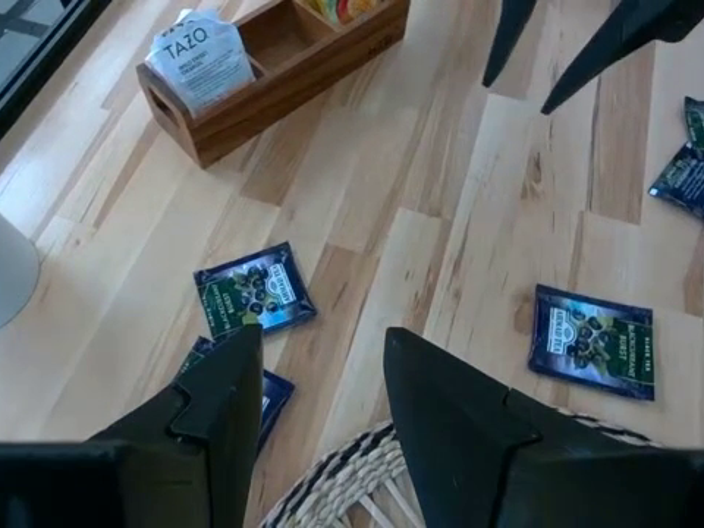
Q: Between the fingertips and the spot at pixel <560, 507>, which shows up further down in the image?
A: The spot at pixel <560, 507> is further down in the image.
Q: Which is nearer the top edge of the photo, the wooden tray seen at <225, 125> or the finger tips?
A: The wooden tray seen at <225, 125> is closer to the top edge than the finger tips.
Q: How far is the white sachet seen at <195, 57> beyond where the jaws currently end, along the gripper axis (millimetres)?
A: The white sachet seen at <195, 57> lies ahead of the gripper tips, along the gripper axis, by 305 millimetres.
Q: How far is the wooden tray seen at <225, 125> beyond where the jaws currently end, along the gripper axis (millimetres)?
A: The wooden tray seen at <225, 125> lies ahead of the gripper tips, along the gripper axis, by 312 millimetres.
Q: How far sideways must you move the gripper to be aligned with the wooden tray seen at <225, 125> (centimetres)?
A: The side-to-side move that centers the gripper on the wooden tray seen at <225, 125> is 6.4 centimetres to the left.
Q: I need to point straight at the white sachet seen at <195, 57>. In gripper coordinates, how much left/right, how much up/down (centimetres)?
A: The sideways and vertical offset from the gripper's axis to the white sachet seen at <195, 57> is 8.4 centimetres to the left and 8.4 centimetres up.
